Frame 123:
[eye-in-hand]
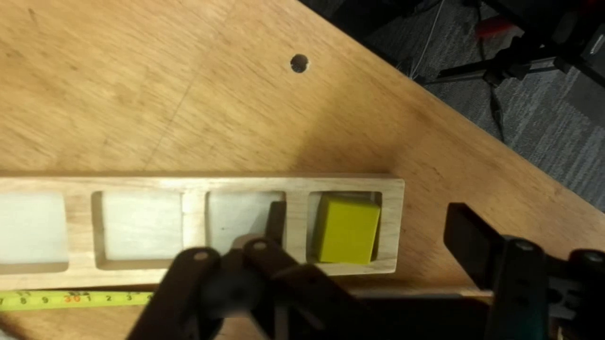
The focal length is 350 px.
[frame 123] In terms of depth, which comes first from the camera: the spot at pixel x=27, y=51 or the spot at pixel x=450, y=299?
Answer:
The spot at pixel x=450, y=299.
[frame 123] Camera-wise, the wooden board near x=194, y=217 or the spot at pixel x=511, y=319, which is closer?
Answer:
The spot at pixel x=511, y=319.
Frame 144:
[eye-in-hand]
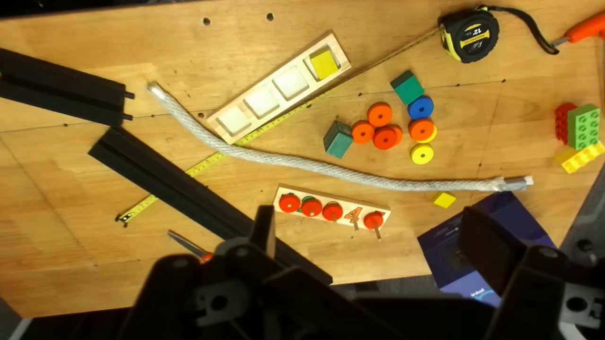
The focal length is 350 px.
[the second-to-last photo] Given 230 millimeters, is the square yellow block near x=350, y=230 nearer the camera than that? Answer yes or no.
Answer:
Yes.
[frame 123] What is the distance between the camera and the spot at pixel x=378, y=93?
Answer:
185 millimeters.
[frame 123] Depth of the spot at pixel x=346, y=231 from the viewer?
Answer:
175 millimeters.
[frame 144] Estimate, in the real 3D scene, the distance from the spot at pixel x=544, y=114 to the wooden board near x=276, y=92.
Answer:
420 millimeters.
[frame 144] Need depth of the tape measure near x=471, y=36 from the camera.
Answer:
432 millimeters.
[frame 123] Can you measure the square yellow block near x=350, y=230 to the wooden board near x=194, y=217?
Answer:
78 millimeters.
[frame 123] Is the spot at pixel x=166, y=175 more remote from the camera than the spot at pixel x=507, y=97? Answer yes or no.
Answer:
No.
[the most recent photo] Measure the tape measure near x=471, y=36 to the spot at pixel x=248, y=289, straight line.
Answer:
447 millimeters.
